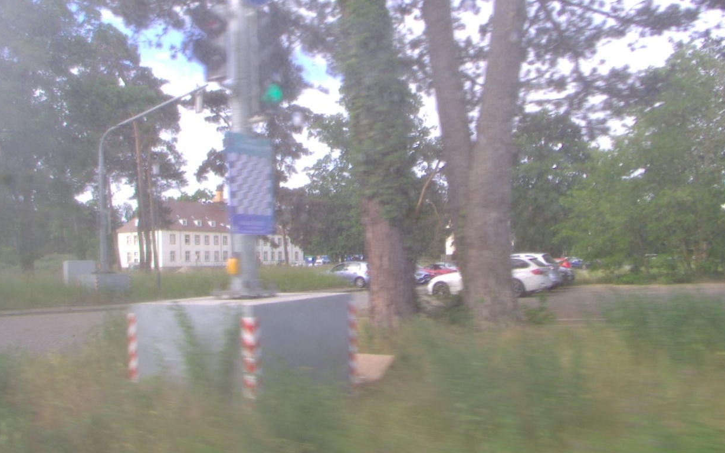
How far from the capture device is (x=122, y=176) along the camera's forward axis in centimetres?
6509

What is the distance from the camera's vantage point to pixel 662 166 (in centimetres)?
2516

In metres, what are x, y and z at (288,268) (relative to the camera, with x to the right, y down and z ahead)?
(-3.79, 2.08, 29.37)

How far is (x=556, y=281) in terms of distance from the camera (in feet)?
73.2

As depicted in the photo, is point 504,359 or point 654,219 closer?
point 504,359

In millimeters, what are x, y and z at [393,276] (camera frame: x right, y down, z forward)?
(420, 655, 7742)

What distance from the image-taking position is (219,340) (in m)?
4.34

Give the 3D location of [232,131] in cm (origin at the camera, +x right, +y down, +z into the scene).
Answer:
(-114, -79, 514)

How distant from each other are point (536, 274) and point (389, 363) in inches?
584

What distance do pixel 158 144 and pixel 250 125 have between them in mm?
57037

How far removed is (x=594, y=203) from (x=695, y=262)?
6254mm

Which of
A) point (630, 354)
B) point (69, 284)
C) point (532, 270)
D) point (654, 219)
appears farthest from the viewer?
point (654, 219)

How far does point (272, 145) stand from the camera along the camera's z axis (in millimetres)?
5343

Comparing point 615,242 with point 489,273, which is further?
point 615,242

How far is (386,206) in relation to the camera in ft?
25.5

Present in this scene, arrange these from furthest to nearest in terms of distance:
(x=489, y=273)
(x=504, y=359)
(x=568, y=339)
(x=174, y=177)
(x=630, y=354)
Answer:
(x=174, y=177) > (x=489, y=273) > (x=568, y=339) > (x=630, y=354) > (x=504, y=359)

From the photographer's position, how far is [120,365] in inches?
219

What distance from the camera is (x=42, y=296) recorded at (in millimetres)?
21225

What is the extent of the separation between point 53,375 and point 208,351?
2.56 metres

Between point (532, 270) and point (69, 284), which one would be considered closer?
point (532, 270)

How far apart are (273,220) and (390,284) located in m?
2.77

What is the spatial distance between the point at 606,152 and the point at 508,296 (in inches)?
777

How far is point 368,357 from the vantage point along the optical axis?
253 inches
